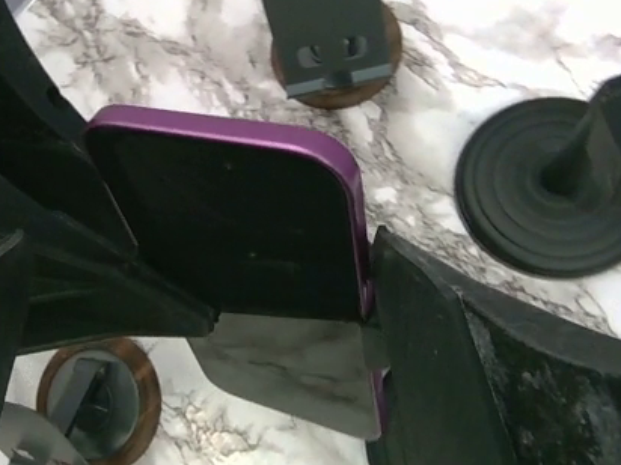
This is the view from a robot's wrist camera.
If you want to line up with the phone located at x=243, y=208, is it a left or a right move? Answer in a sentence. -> The side of the gripper that the phone located at x=243, y=208 is on is the right.
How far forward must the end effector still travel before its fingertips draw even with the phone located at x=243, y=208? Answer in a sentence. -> The approach-axis offset between the TCP and the phone located at x=243, y=208 is 7 millimeters.
